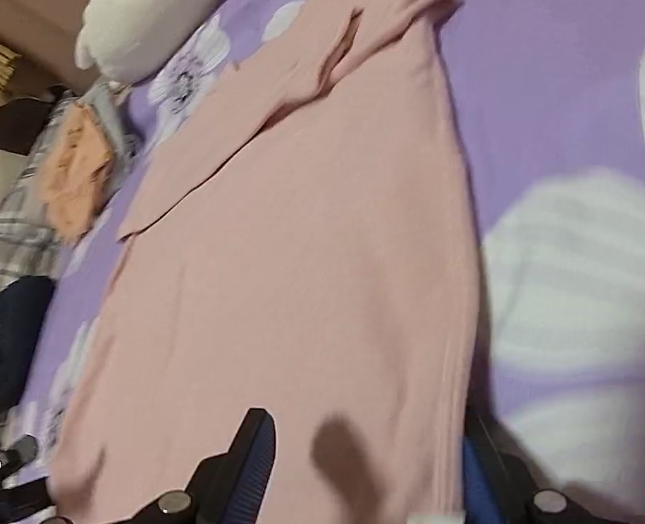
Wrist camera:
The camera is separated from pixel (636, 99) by 105mm.
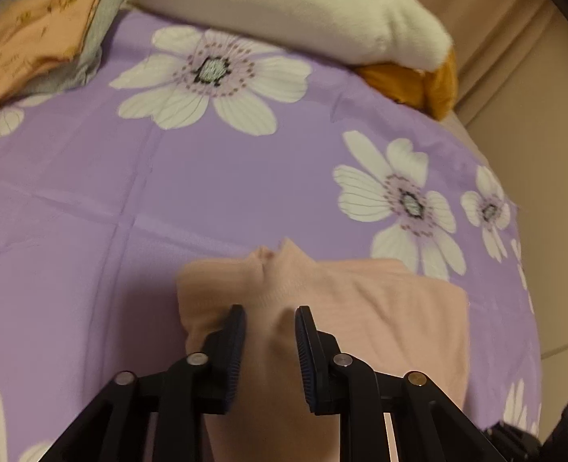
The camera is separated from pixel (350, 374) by 67mm.
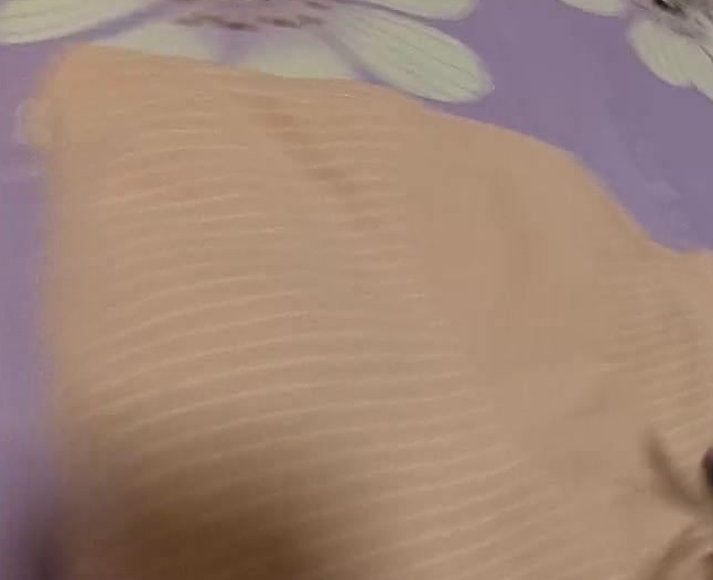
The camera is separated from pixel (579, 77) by 348mm.
